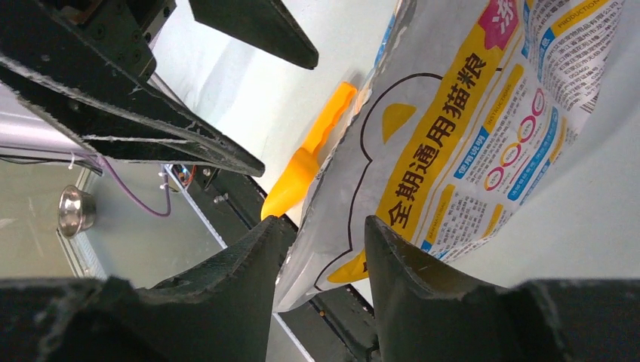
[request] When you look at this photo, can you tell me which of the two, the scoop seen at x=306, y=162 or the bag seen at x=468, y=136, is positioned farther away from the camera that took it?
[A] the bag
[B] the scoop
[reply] B
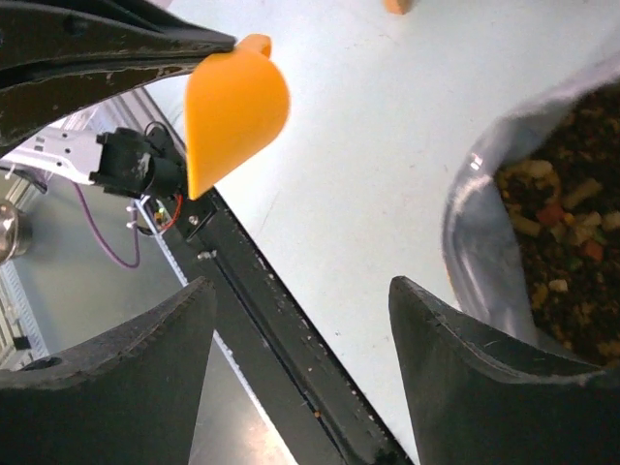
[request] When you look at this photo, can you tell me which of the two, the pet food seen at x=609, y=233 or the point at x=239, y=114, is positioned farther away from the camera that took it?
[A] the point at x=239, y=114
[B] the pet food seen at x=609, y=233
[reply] B
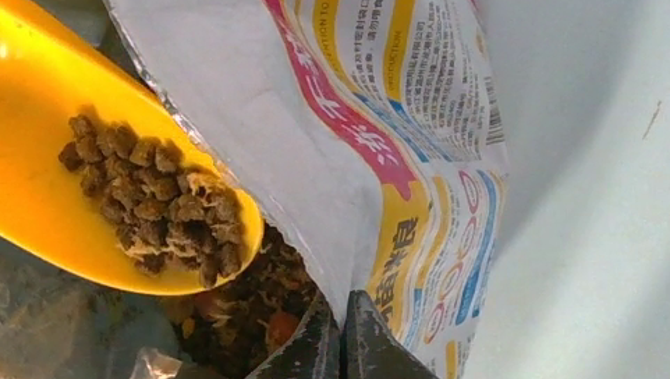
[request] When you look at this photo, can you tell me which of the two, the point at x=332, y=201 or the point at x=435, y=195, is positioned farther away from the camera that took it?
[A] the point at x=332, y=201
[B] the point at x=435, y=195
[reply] B
